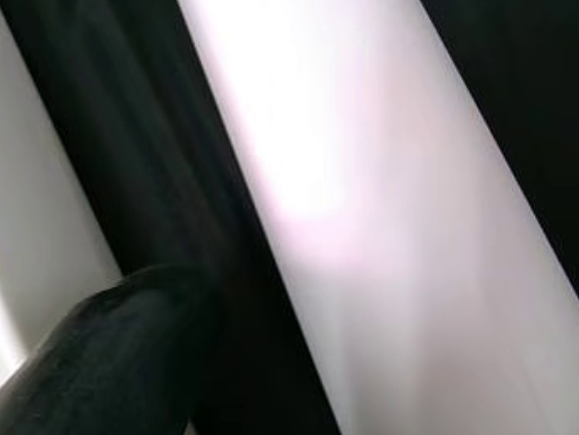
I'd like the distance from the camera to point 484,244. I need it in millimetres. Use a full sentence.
Point 484,244 is at a depth of 77mm.
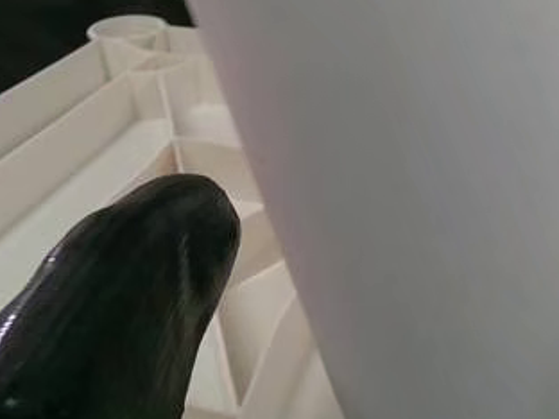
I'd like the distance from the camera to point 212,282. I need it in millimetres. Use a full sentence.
Point 212,282 is at a depth of 90mm.
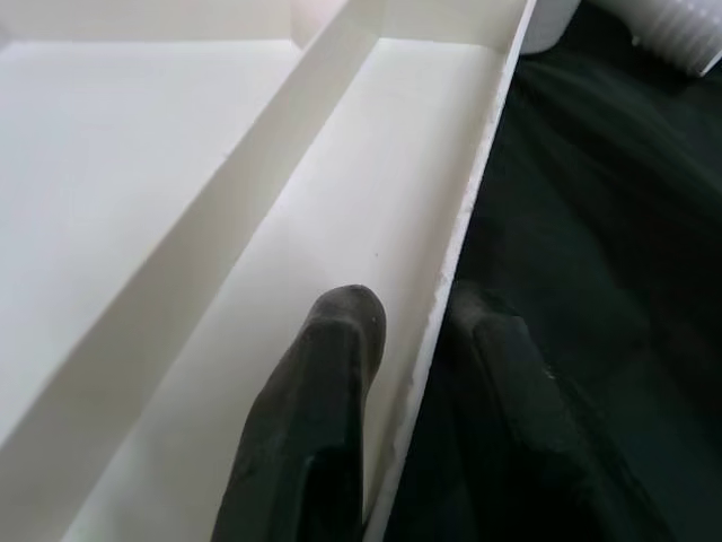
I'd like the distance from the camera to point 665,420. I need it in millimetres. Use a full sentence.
Point 665,420 is at a depth of 117mm.
